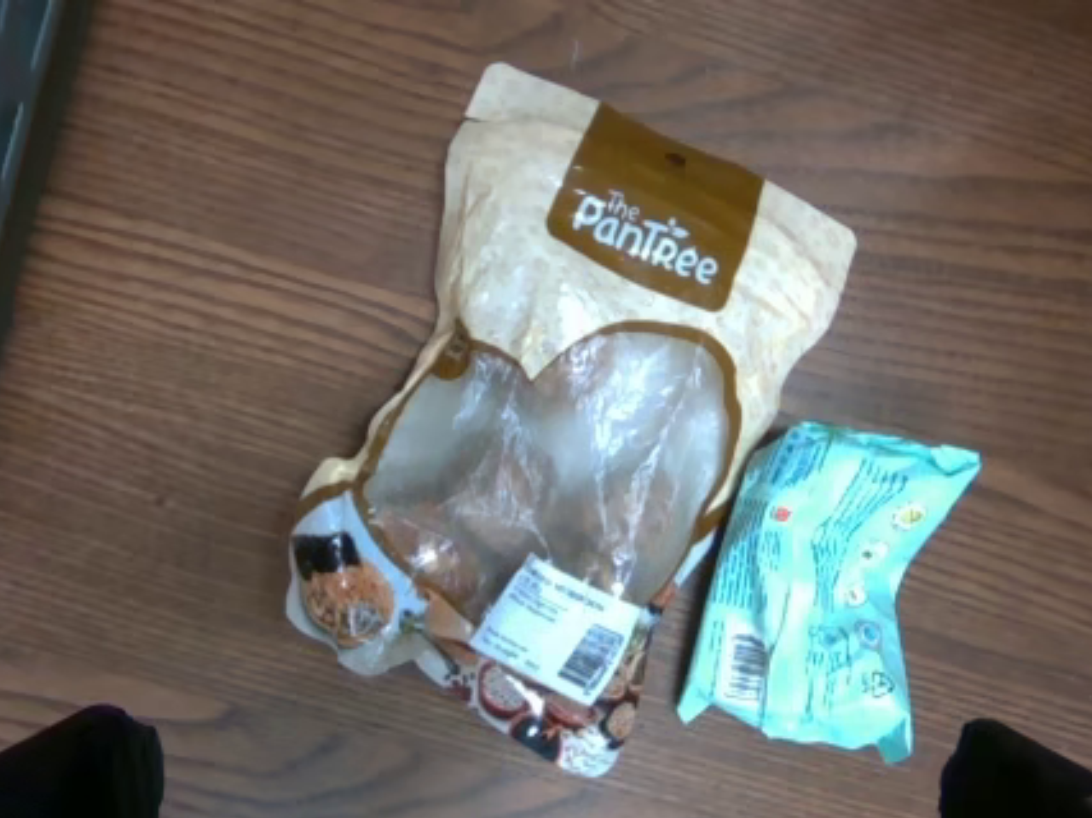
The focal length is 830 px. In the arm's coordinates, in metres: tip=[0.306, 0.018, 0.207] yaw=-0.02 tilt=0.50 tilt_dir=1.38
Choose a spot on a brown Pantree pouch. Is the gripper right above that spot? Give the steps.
Brown Pantree pouch: at (499, 538)
Where the gripper would land: (489, 584)
Error right in the picture ≈ 0.004 m
Error up in the picture ≈ 0.016 m
Picture right, in the arm's axes = (cos(yaw), sin(yaw)) = (cos(-0.02), sin(-0.02)) = (1.000, -0.020)
Picture up, in the arm's axes = (-sin(yaw), cos(yaw)) = (0.020, 1.000)
Move = error right · picture right + error up · picture up = 0.004 · (1.000, -0.020) + 0.016 · (0.020, 1.000) = (0.004, 0.016) m
Target = tip + move = (0.306, 0.018) + (0.004, 0.016) = (0.310, 0.034) m
Distance to move = √(0.004² + 0.016²) = 0.016 m
Lined up (within 0.02 m)? 0.016 < 0.02, so yes
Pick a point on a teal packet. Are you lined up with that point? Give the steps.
Teal packet: at (852, 494)
Where the gripper would land: (489, 584)
Error right in the picture ≈ 0.124 m
Error up in the picture ≈ 0.032 m
Picture right, in the arm's axes = (cos(yaw), sin(yaw)) = (cos(-0.02), sin(-0.02)) = (1.000, -0.020)
Picture up, in the arm's axes = (-sin(yaw), cos(yaw)) = (0.020, 1.000)
Move = error right · picture right + error up · picture up = 0.124 · (1.000, -0.020) + 0.032 · (0.020, 1.000) = (0.125, 0.030) m
Target = tip + move = (0.306, 0.018) + (0.125, 0.030) = (0.431, 0.048) m
Distance to move = √(0.125² + 0.030²) = 0.129 m
Lined up (within 0.02 m)? 0.129 ≥ 0.02, so no
